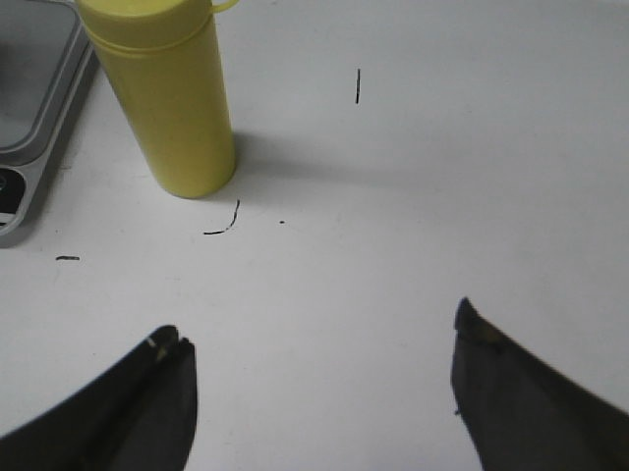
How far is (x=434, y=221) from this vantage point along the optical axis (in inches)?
14.35

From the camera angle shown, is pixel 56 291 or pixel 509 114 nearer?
pixel 56 291

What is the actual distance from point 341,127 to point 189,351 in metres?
0.31

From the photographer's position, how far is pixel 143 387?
0.287 ft

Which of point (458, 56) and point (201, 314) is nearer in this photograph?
point (201, 314)

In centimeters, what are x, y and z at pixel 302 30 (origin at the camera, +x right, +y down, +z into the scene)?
(-0.8, -17.6, 44.3)

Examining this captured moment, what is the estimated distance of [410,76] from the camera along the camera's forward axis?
0.43 meters

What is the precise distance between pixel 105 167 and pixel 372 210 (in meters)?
0.20

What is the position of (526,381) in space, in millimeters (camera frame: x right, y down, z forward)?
(36, 27, 82)

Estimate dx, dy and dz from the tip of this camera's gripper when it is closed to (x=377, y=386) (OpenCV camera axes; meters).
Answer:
(0.039, 0.071, 0.192)

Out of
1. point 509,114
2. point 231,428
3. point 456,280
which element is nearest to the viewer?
point 231,428

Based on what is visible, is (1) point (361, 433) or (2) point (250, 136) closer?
(1) point (361, 433)

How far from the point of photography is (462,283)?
1.125 feet

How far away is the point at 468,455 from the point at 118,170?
1.014 ft

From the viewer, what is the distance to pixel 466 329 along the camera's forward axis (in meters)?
0.11

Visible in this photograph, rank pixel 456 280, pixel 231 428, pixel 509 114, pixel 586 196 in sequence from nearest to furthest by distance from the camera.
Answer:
pixel 231 428
pixel 456 280
pixel 586 196
pixel 509 114

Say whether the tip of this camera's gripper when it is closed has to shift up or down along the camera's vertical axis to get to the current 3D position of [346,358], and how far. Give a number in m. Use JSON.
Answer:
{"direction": "down", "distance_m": 0.056}

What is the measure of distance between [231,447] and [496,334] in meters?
0.23

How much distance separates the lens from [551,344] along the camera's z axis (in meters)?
0.33

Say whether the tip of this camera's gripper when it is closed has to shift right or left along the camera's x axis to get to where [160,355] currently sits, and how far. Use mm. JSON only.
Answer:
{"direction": "left", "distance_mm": 33}

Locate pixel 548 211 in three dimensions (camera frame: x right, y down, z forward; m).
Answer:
(0.182, -0.010, 0.373)

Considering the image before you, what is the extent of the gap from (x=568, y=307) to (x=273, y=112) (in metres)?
0.27

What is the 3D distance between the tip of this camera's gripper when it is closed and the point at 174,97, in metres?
0.19

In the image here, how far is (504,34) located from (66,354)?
44.8cm

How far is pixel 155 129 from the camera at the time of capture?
285 millimetres

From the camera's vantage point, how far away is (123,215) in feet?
1.15

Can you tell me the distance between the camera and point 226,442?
0.29 m
